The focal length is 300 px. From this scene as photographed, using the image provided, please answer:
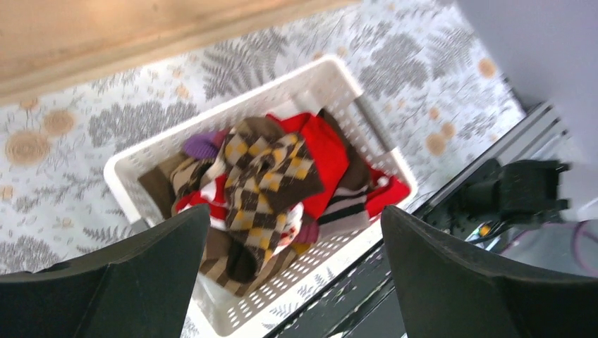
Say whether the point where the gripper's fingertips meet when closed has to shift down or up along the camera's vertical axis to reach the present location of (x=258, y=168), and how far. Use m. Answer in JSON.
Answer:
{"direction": "up", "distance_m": 0.022}

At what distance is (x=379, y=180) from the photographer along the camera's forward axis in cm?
37.2

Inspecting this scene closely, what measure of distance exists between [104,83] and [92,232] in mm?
181

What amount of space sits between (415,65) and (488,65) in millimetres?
181

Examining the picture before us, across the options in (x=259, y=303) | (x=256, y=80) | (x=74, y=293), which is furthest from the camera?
(x=256, y=80)

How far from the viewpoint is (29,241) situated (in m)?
0.320

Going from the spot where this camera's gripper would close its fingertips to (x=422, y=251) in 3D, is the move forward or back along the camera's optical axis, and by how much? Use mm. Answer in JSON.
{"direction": "back", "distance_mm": 49}

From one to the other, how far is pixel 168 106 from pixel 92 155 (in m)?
0.106

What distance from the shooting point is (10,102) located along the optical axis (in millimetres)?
333

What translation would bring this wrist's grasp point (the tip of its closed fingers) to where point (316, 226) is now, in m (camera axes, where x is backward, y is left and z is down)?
(-0.225, -0.021, 0.048)

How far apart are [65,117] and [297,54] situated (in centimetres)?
31.6

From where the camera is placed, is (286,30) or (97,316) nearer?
(97,316)

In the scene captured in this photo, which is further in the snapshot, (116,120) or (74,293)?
(116,120)

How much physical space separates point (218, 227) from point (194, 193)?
0.141 feet

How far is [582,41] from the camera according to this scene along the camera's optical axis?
533mm

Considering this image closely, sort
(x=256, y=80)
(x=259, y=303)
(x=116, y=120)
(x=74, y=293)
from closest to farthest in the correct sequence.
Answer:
(x=74, y=293), (x=259, y=303), (x=116, y=120), (x=256, y=80)

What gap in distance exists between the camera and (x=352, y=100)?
39.0 centimetres

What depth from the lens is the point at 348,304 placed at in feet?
1.362

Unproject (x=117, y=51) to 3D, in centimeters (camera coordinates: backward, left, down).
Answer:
(-34.1, 20.8, -13.8)

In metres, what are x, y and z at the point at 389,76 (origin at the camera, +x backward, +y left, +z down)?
(-0.509, -0.150, -0.162)

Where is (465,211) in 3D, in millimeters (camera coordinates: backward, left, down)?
(-489, -268, 64)

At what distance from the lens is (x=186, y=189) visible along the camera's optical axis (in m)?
0.307

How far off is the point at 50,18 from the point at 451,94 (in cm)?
60.5

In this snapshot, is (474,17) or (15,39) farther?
(474,17)

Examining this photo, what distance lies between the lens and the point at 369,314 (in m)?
0.419

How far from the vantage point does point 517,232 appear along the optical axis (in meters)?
0.531

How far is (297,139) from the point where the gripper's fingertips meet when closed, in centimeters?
20.5
